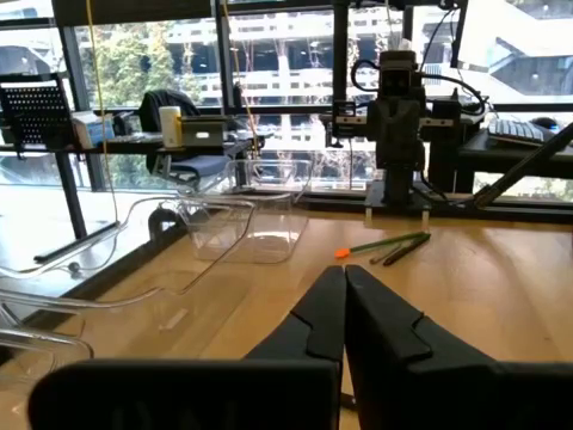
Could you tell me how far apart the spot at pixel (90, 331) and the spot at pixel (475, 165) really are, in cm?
I'd say 97.4 cm.
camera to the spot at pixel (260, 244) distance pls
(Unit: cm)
Estimated at 64.1 cm.
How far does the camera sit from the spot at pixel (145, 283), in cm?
I'd say 53.5 cm.
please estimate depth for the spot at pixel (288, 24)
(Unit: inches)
Somewhere near 118.6 in.
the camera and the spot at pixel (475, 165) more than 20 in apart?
Yes.
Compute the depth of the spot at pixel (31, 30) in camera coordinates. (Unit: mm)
I'd estimate 3913 mm.
